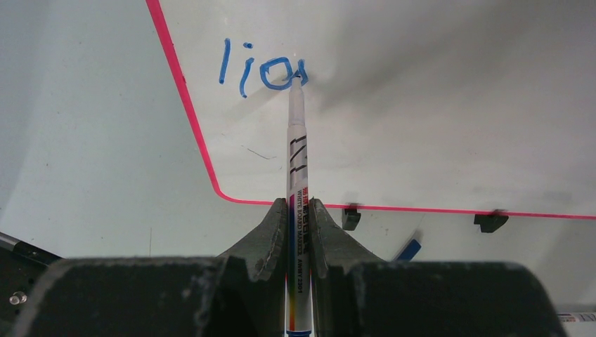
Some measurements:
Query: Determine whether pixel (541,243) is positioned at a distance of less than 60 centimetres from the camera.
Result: yes
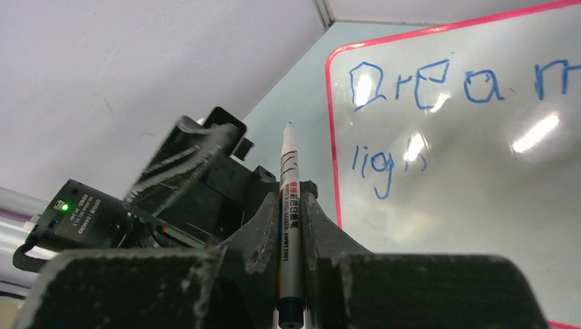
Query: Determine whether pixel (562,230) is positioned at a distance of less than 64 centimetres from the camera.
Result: yes
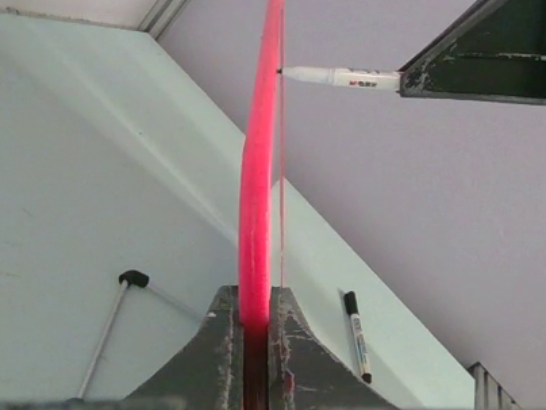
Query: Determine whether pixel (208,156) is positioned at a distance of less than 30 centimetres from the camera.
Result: no
